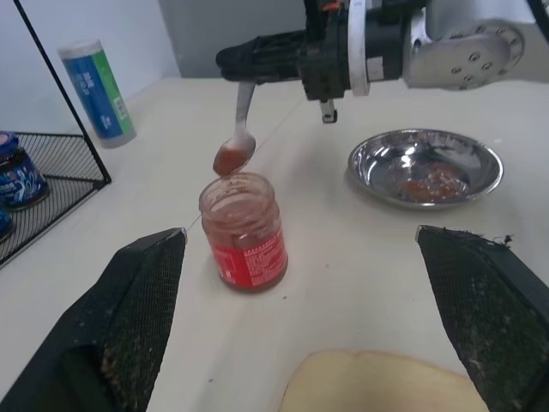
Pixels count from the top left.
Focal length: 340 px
depth of the surface at x=31, y=244
Reply in plain English.
=> The surface at x=31, y=244 has a depth from the camera of 35.9 centimetres.
Can you measure the surface at x=161, y=351 to the surface at x=221, y=179? Reply in plain English.
=> The segment joining the surface at x=161, y=351 and the surface at x=221, y=179 has a length of 18.2 centimetres.
Which is farther away in this picture, the surface at x=161, y=351 or the surface at x=279, y=340? Reply in plain English.
=> Ranking the surface at x=161, y=351 and the surface at x=279, y=340 by depth, the farther comes out as the surface at x=279, y=340.
Depth of the surface at x=356, y=348 from the viewer? Reply in plain English.
=> Measured from the camera, the surface at x=356, y=348 is 21.8 centimetres away.
Could you work out the distance between the surface at x=279, y=340 and the surface at x=31, y=244? Reply in plain English.
=> The vector from the surface at x=279, y=340 to the surface at x=31, y=244 has a length of 29.8 centimetres.
